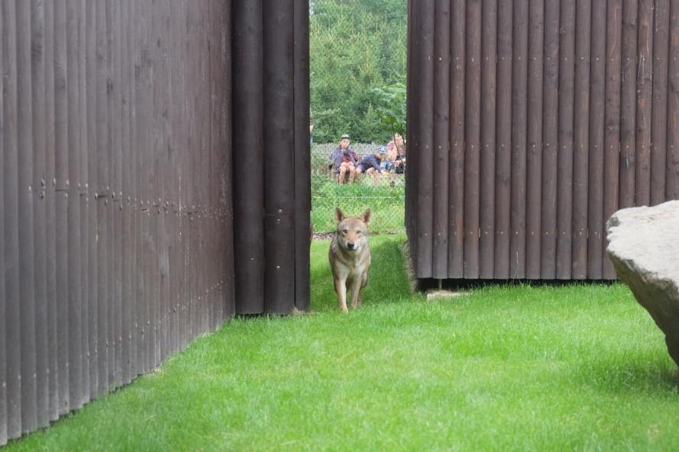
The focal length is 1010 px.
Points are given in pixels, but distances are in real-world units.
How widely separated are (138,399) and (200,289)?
8.10 ft

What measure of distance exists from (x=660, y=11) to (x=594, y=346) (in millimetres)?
4847

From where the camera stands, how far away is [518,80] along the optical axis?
1003cm

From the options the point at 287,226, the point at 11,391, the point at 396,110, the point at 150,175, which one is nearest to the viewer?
the point at 11,391

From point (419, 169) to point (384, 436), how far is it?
5.88 metres

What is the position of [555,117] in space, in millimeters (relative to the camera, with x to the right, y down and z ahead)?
(2150, -1083, 10049)

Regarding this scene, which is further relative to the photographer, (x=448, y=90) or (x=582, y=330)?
(x=448, y=90)

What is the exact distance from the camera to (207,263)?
26.5 ft

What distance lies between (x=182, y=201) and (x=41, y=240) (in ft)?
8.93

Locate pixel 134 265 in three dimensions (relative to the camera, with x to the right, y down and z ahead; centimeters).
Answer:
(-120, 23, 591)

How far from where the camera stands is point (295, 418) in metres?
4.86

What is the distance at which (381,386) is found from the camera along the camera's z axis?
5.52 meters

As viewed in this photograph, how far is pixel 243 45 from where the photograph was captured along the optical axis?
9161 millimetres

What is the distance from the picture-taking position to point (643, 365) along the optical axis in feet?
19.6

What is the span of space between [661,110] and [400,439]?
6789mm

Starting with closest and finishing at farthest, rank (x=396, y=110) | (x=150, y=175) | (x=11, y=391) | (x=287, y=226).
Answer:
(x=11, y=391) < (x=150, y=175) < (x=287, y=226) < (x=396, y=110)

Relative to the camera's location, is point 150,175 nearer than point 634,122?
Yes

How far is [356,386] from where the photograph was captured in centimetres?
554

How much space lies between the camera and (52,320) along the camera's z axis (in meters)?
4.58

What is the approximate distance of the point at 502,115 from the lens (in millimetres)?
10040

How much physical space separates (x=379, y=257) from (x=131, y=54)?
7219 mm

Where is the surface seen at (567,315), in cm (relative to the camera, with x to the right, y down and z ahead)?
(182, 72, 803)

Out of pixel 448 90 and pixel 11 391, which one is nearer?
pixel 11 391
